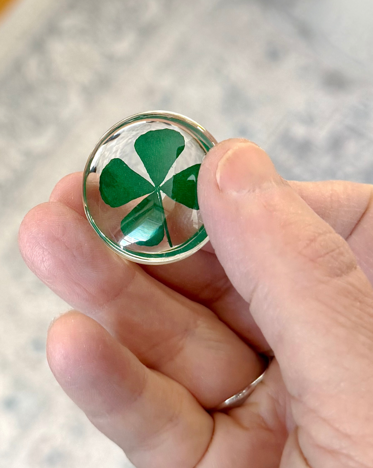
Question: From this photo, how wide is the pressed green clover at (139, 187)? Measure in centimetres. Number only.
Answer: 2.0

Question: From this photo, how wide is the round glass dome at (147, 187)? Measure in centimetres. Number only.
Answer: 3.1

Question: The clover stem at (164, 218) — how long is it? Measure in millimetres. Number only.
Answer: 12

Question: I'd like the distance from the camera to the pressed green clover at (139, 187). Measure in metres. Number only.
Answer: 0.150

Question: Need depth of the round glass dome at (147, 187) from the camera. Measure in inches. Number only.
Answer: 5.9

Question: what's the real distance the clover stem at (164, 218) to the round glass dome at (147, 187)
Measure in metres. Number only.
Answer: 0.007

